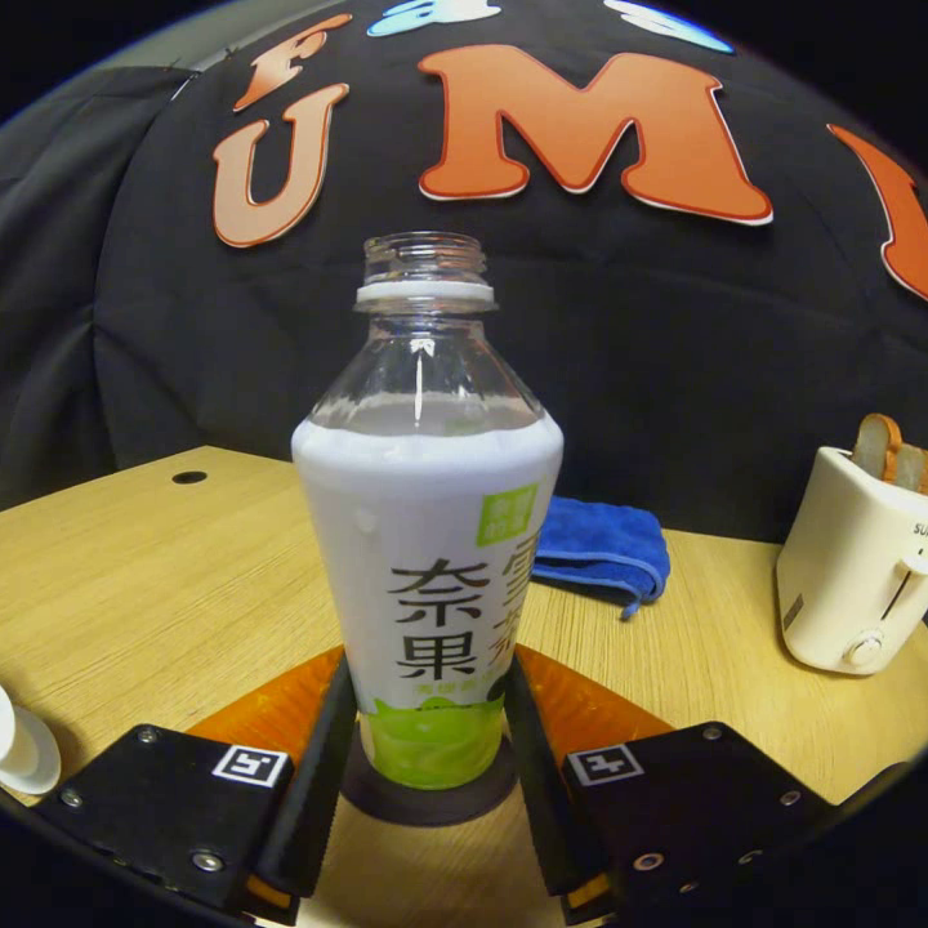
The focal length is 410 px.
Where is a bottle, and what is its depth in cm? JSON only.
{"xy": [425, 442], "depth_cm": 6.9}
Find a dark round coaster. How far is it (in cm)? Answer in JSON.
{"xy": [494, 784], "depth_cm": 12.1}
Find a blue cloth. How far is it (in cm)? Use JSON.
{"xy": [603, 549], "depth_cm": 29.6}
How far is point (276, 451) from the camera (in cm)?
55.7
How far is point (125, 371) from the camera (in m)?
0.624
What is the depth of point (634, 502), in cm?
36.9
